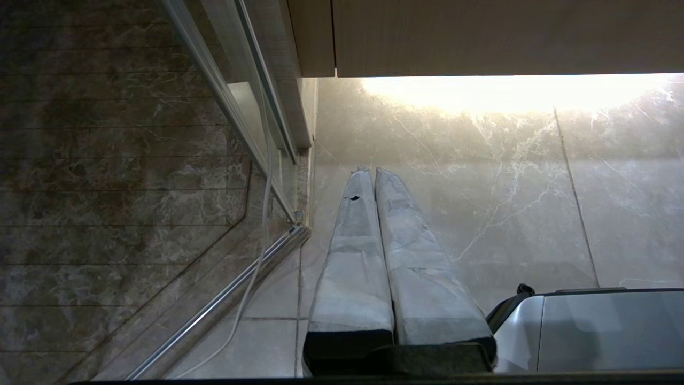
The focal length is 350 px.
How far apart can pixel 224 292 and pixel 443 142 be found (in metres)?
0.535

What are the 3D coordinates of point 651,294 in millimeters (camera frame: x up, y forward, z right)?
(-114, 410, 374)

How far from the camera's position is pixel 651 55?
0.540 m

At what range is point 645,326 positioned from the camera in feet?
1.315

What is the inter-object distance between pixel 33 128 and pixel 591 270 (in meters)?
1.185

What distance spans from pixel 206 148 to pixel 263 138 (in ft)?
1.140

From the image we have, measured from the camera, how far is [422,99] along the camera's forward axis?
78.7 cm

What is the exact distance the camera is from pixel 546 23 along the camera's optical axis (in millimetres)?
482

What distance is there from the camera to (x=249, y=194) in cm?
70.3

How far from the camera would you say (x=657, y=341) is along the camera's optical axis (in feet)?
1.296

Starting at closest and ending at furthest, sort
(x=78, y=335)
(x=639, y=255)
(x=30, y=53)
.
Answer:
(x=78, y=335)
(x=639, y=255)
(x=30, y=53)

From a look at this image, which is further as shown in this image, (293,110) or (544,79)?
(544,79)

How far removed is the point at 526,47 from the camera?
520 mm

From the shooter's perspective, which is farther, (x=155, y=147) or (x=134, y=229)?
(x=155, y=147)

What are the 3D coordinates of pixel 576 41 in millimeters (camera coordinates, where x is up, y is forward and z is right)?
(233, 513, 357)

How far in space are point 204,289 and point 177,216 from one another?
0.160 meters

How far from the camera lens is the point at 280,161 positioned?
59.9 cm

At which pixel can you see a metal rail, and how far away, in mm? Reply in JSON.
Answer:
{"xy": [216, 301], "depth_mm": 601}
